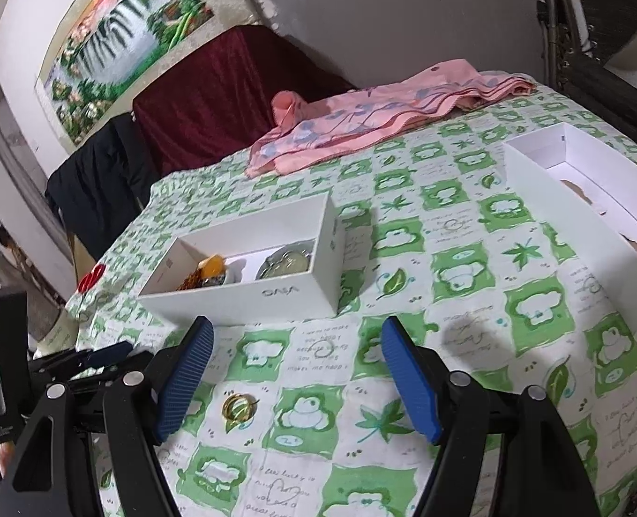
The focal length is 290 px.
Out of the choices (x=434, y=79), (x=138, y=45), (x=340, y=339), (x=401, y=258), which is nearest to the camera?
(x=340, y=339)

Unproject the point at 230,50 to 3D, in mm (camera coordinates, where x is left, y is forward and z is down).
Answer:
(179, 477, -445)

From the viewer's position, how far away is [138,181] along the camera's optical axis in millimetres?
805

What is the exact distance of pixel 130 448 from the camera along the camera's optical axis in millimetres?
44

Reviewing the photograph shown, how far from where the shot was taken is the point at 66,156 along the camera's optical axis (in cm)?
99.5

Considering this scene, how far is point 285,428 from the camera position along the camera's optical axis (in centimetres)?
14.6

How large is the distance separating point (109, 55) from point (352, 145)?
3.245 feet

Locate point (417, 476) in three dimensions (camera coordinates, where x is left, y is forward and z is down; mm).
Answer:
(-49, 101, 103)

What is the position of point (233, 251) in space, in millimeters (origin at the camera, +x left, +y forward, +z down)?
(92, 301, -7)

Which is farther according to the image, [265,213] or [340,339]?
[265,213]

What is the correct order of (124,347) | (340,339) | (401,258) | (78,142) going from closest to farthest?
1. (340,339)
2. (401,258)
3. (124,347)
4. (78,142)

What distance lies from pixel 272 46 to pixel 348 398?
0.708 meters

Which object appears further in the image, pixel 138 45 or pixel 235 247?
pixel 138 45

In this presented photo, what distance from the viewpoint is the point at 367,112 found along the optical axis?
1.414 feet

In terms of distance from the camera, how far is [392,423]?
12.8 cm

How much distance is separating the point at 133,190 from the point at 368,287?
955 mm

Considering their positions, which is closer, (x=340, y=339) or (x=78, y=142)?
(x=340, y=339)

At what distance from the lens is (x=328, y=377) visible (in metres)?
0.163

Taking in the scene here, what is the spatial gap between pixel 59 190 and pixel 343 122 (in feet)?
3.509

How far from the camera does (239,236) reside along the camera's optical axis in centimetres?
28.5

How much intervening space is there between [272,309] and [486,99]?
43.8 centimetres

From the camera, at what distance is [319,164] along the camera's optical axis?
0.397 m

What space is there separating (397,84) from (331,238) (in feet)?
1.996
